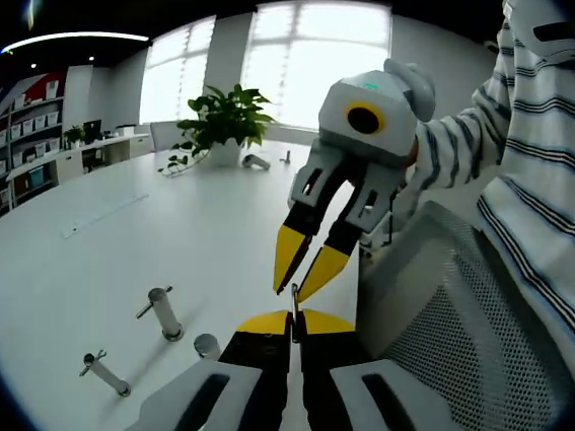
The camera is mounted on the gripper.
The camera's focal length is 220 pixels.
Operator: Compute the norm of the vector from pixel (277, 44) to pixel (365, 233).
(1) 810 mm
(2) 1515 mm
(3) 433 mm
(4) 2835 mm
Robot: (4)
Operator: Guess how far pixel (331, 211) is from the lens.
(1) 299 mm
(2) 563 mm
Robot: (2)
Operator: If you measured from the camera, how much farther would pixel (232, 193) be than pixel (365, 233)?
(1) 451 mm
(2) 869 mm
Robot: (1)
